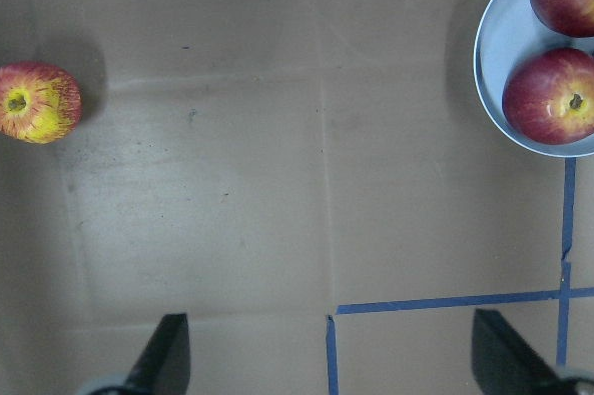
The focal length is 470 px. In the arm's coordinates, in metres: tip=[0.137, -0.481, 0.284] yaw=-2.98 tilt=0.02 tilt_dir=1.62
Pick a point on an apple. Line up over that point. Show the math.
Apple: at (32, 104)
Going straight down, the gripper lands at: (309, 179)
Error right in the image ~ -0.222 m
Error up in the image ~ 0.078 m
Image right, in the arm's axes = (cos(yaw), sin(yaw)) = (cos(-2.98), sin(-2.98)) = (-0.987, -0.161)
Image up, in the arm's axes = (-sin(yaw), cos(yaw)) = (0.161, -0.987)
Move = error right * image right + error up * image up = -0.222 * (-0.987, -0.161) + 0.078 * (0.161, -0.987) = (0.232, -0.041) m
Goal = tip + move = (0.137, -0.481) + (0.232, -0.041) = (0.369, -0.522) m
Length of the move = sqrt(0.232**2 + (-0.041)**2) = 0.236 m
Lined up before the move (within 0.02 m)? 0.236 >= 0.02, so no
